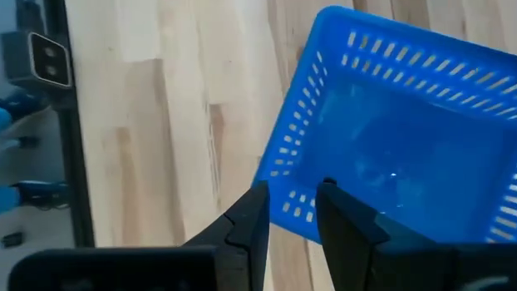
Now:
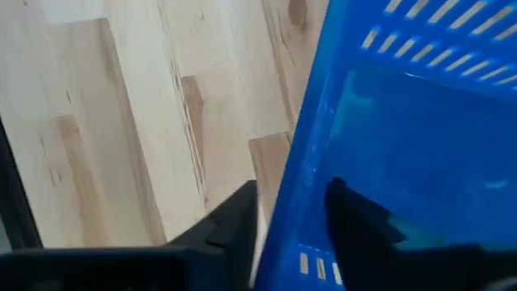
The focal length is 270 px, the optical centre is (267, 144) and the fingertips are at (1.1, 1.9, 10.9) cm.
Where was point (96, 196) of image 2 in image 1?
[135, 191]
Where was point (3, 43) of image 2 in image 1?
[91, 74]
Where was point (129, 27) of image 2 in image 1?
[176, 65]
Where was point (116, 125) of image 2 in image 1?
[158, 135]
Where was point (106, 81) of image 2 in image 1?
[155, 103]
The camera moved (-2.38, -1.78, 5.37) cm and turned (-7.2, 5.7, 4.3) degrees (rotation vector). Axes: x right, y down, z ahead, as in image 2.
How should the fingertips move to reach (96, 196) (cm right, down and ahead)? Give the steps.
In image 1: (135, 191)
Lens distortion: small
Corrected for the turn = (135, 191) rotated by (7.2, -5.7, -4.3) degrees = (105, 169)
Disparity in y = 169 - 196 = -27 px
Pixels from centre = 169 - 144 = 25 px
Depth = (focal length * move down - pixels from centre * move ahead) / disparity = (270 * (-1.78) - 25 * 5.37) / (-27) = (-480.6 - 134.25) / (-27) = -614.85 / (-27) = 22.8 cm
Right of the camera ≈ -14.6 cm
Down from the camera ≈ 4.4 cm
Offset = (right, down, depth) - fingertips = (-14.6, 4.4, 22.8) - (1.1, 1.9, 10.9) = (-15.7, 2.5, 11.9) cm
Is that point where the fingertips would close? no
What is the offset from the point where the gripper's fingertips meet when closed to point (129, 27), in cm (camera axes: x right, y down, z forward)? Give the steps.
In image 1: (176, 65)
Lens distortion: small
Corrected for the turn = (176, 65) rotated by (7.2, -5.7, -4.3) degrees = (132, 31)
Disparity in y = 31 - 27 = 4 px, too small to triangulate
Estimated depth ≈ 21.2 cm
Right of the camera ≈ -11.0 cm
Down from the camera ≈ -9.4 cm
Offset = (right, down, depth) - fingertips = (-11.0, -9.4, 21.2) - (1.1, 1.9, 10.9) = (-12.1, -11.3, 10.3) cm
Is that point where the fingertips would close? no
